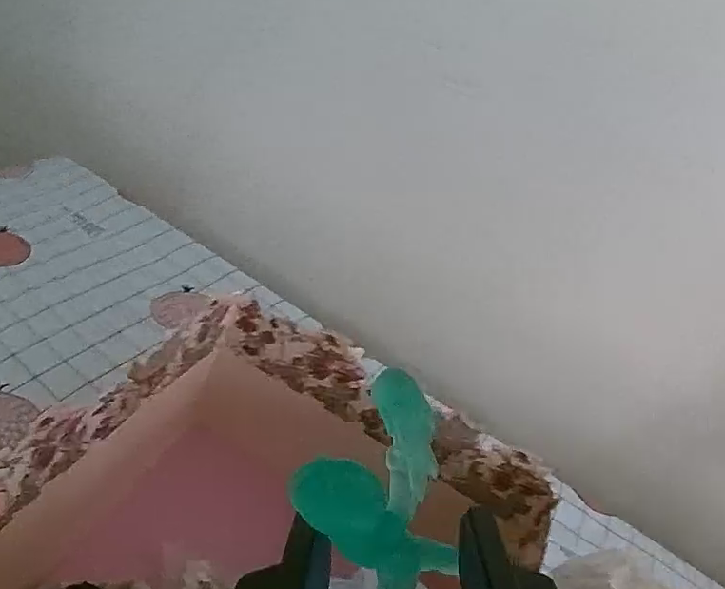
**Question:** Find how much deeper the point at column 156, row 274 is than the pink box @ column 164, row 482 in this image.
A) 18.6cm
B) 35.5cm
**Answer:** A

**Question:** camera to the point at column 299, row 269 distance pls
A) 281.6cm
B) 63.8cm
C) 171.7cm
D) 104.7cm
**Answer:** B

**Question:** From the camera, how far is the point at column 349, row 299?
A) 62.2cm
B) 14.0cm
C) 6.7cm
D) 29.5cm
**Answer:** A

